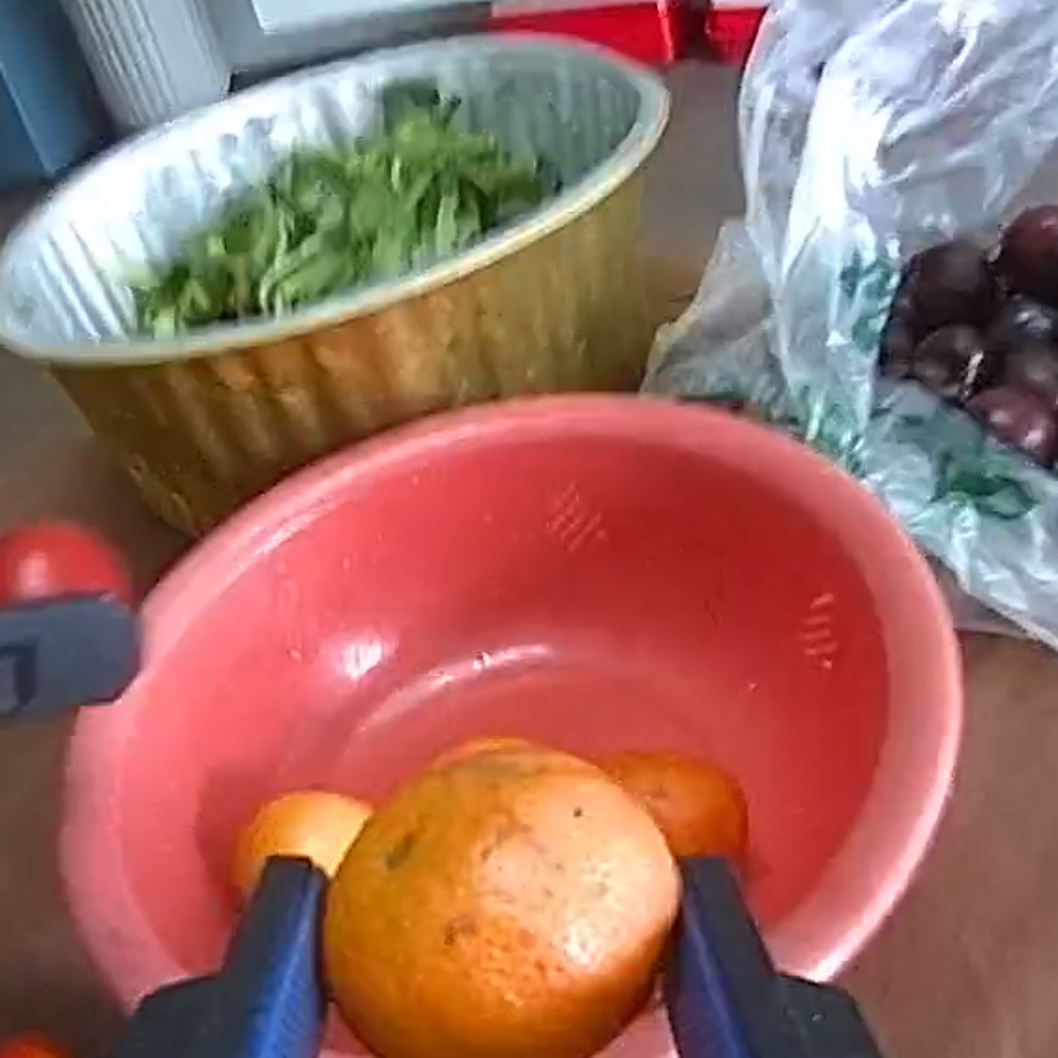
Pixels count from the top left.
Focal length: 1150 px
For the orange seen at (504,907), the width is 3.2 cm.
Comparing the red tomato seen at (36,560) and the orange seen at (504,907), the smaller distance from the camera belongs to the orange.
